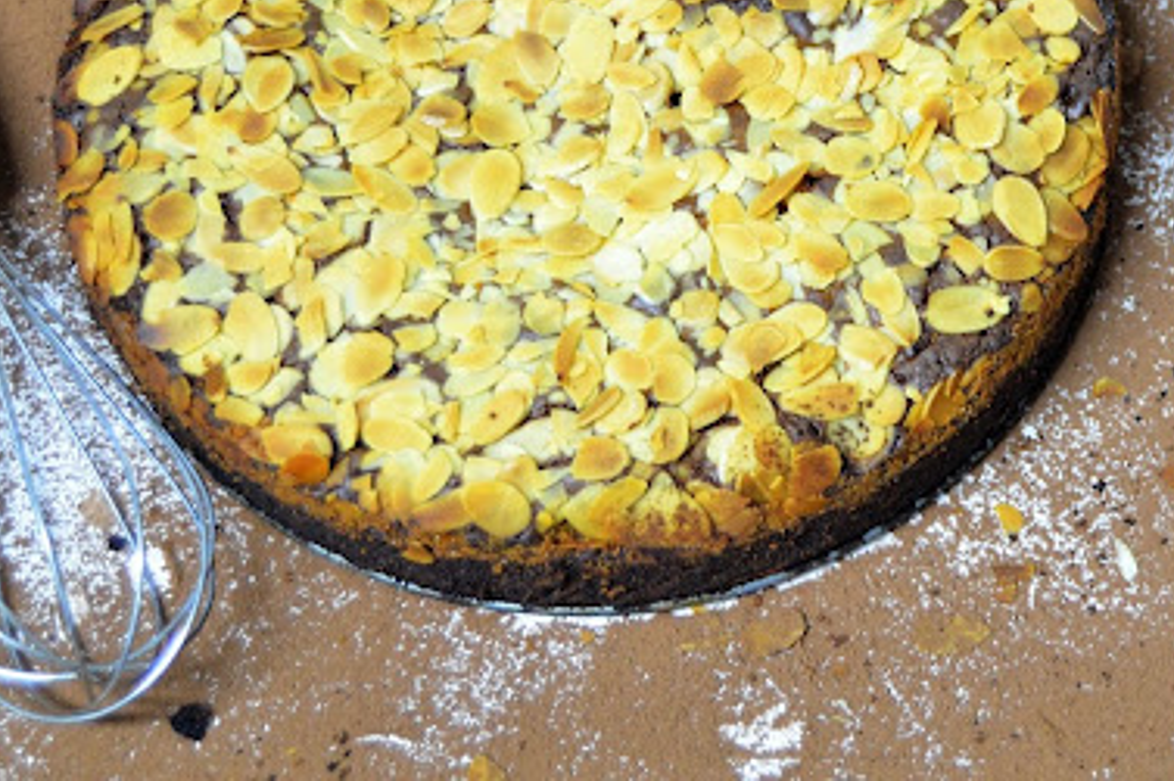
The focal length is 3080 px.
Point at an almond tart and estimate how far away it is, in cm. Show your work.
Pixel: (590, 132)
Endpoints: (66, 216), (1113, 48)
Span in pixels = √((1113 − 66)² + (216 − 48)²) = 1060 px
True span ≈ 24.3 cm
Depth = focal length × true span ÷ span in pixels = 3080 × 24.3 ÷ 1060 = 70.6 cm
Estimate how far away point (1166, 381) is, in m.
0.732
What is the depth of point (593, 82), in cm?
71.4
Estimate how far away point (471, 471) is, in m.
0.663
